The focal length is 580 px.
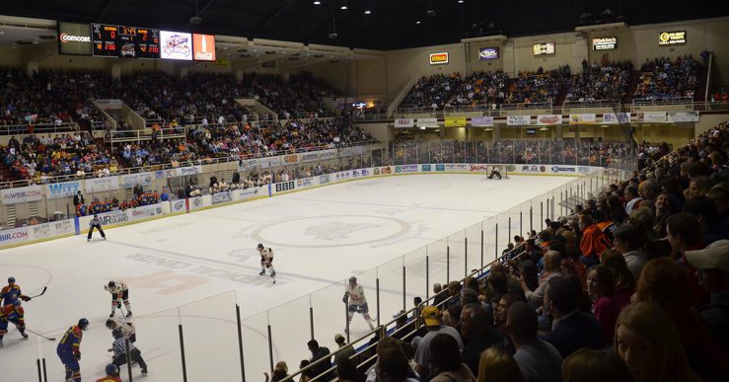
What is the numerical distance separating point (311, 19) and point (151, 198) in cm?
2187

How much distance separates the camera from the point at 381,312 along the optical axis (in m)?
13.1

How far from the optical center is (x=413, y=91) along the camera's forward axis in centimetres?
5894

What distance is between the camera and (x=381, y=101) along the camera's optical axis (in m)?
62.1

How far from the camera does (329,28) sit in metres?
49.8

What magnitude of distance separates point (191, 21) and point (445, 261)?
2590cm

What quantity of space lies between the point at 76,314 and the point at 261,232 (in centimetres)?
1128

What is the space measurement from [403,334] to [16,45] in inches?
1530

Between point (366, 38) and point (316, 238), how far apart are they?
3603 cm

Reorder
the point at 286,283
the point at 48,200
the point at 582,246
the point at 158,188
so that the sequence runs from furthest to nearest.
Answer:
the point at 158,188 > the point at 48,200 > the point at 286,283 > the point at 582,246

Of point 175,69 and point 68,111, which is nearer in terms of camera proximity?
point 68,111

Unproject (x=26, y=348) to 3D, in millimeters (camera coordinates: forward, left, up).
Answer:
(12719, 7460, -3480)

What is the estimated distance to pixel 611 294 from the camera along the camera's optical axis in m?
4.49

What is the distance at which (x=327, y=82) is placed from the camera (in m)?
64.6

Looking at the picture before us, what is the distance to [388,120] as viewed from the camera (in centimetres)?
5566

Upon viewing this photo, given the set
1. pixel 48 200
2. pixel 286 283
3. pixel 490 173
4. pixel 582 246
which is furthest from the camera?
pixel 490 173

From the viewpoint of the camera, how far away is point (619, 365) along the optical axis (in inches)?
87.7

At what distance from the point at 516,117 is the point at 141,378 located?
4471cm

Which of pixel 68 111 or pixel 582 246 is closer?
pixel 582 246

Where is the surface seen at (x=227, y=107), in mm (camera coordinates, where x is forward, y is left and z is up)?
(48232, 11427, 6986)

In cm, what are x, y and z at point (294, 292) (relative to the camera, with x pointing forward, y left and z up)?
(1681, 204, -295)

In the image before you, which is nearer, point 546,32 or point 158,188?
point 158,188

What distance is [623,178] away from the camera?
25.8 metres
